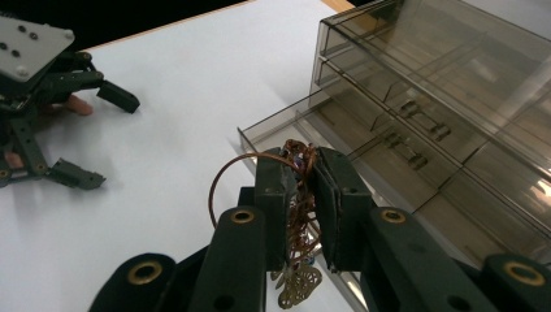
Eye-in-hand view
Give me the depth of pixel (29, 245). 23.4 cm
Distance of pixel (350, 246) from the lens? 7.8 cm
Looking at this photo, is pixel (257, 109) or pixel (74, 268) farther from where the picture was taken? pixel (257, 109)
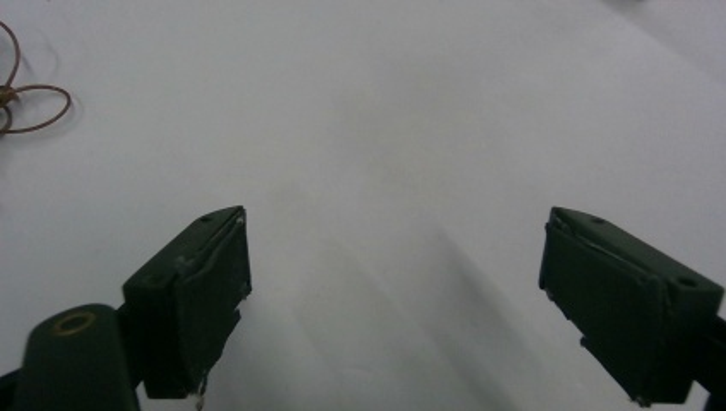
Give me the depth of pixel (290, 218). 13.0 cm
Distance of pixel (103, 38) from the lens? 15.5 cm
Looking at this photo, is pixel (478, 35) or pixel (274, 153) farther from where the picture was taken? pixel (478, 35)
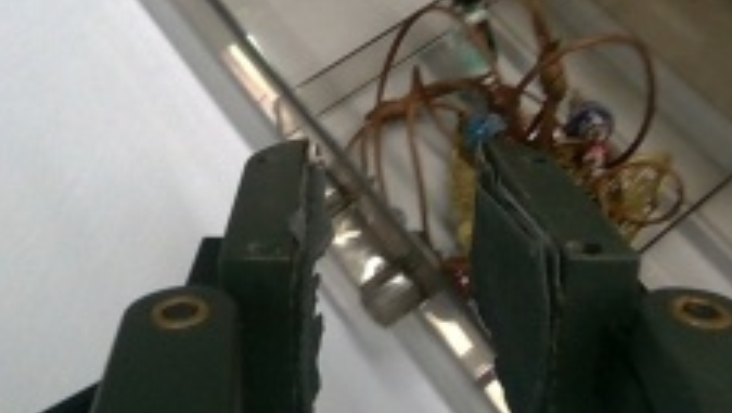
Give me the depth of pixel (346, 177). 14.3 cm
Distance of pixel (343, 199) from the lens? 14.9 cm
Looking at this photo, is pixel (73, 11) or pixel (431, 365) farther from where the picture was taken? pixel (73, 11)
